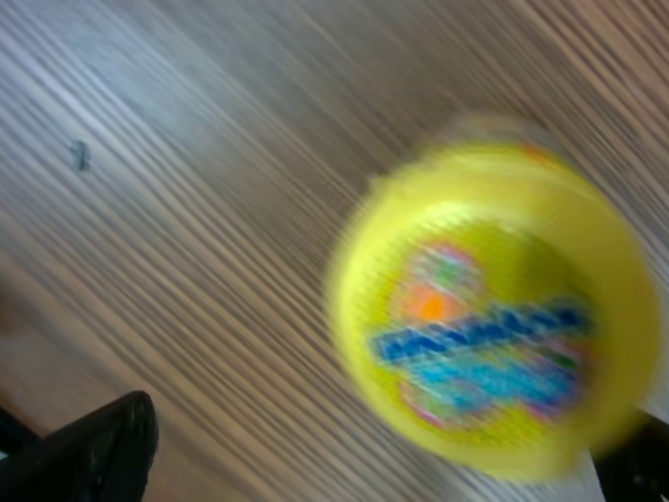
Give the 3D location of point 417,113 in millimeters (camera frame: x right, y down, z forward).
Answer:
(28, -47, 152)

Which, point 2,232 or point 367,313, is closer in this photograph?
point 367,313

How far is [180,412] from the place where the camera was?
0.250 metres

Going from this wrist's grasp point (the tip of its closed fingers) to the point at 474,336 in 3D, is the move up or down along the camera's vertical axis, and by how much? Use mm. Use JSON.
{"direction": "up", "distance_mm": 21}

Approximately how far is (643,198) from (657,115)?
0.027 m

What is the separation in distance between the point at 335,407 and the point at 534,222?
0.570 ft

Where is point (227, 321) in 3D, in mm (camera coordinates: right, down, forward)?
(-49, 33, 214)

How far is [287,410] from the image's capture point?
0.226m

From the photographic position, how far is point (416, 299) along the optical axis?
72 mm

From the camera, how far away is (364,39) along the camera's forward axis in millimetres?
148

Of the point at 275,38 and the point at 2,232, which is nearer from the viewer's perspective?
the point at 275,38

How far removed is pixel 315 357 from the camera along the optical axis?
0.207 m

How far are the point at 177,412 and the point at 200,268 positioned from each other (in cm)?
9.4

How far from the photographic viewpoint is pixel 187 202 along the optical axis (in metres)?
0.194

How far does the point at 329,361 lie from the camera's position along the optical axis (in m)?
0.206

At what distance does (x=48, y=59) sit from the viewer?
0.186 metres

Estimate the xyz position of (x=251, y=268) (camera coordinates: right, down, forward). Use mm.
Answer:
(-35, 8, 198)

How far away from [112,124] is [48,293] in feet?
0.347

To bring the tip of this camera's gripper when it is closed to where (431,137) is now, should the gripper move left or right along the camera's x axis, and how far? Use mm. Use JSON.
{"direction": "right", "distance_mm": 25}

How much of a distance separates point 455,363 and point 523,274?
1.8 centimetres

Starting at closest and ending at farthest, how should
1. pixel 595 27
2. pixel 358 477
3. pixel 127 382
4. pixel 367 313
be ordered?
pixel 367 313 → pixel 595 27 → pixel 358 477 → pixel 127 382

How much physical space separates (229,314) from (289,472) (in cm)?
9.8

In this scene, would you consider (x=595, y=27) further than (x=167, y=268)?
No

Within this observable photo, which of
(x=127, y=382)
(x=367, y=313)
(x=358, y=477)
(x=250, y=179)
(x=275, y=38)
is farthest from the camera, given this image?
(x=127, y=382)

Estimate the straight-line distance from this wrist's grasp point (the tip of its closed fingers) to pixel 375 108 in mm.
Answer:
104

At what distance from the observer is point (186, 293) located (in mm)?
214

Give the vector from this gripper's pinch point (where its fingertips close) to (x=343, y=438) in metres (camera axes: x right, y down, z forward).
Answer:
(-0.003, 0.058, 0.128)
